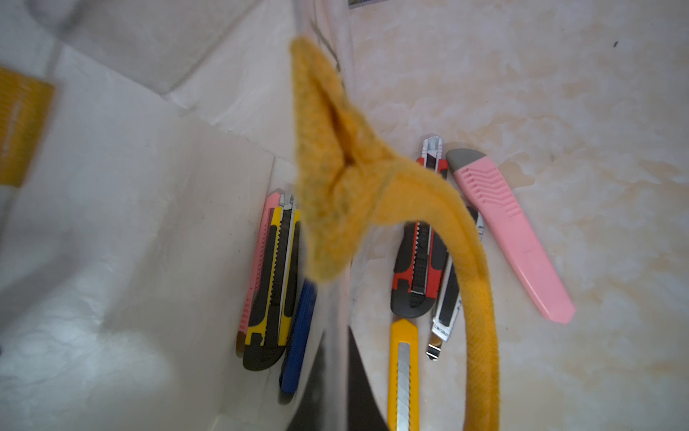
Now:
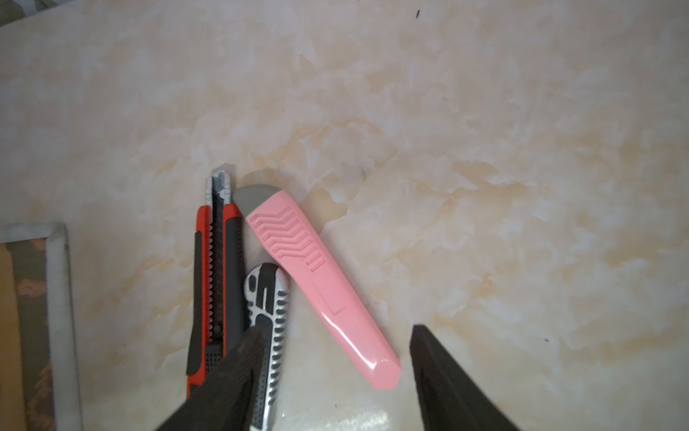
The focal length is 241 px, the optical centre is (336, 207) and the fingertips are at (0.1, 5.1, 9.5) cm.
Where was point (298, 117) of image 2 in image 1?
[499, 108]
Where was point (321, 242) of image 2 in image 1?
[516, 199]
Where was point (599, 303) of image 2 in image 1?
out of view
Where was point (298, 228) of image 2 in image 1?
[501, 184]
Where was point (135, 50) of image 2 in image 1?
[376, 48]
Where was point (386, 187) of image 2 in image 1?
[571, 170]
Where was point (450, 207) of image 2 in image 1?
[632, 194]
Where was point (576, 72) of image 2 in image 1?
out of view
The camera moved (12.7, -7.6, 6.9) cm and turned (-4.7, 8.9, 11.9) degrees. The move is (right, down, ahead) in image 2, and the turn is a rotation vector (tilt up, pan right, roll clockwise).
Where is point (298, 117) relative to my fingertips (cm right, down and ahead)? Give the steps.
Match in image 1: (499, 108)
Lens distortion: small
With the camera's turn undone = (499, 108) rotated by (4.7, -8.9, -11.9) degrees = (431, 66)
Parallax in x = 431 - 298 = 133 px
Pixels from centre = 431 - 336 = 95 px
Depth = (focal length · move right - pixels from centre · move ahead) / parallax = (241 · 12.7 - 95 · 6.9) / 133 = (3060.7 - 655.5) / 133 = 2405.2 / 133 = 18.1 cm
Right of the camera ≈ -2.8 cm
Down from the camera ≈ -6.2 cm
From the fingertips = (right, down, depth) - fingertips = (-2.8, -6.2, 18.1) - (0.1, 5.1, 9.5) = (-2.9, -11.3, 8.6) cm
Between the fingers? no
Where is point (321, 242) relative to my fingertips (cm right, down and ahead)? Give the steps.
Match in image 1: (516, 199)
Lens distortion: small
With the camera's turn undone = (516, 199) rotated by (4.7, -8.9, -11.9) degrees = (458, 151)
Parallax in x = 458 - 321 = 137 px
Pixels from centre = 458 - 336 = 122 px
Depth = (focal length · move right - pixels from centre · move ahead) / parallax = (241 · 12.7 - 122 · 6.9) / 137 = (3060.7 - 841.8) / 137 = 2218.9 / 137 = 16.2 cm
Right of the camera ≈ -1.0 cm
Down from the camera ≈ 2.2 cm
From the fingertips = (right, down, depth) - fingertips = (-1.0, 2.2, 16.2) - (0.1, 5.1, 9.5) = (-1.1, -2.9, 6.7) cm
Between the fingers? no
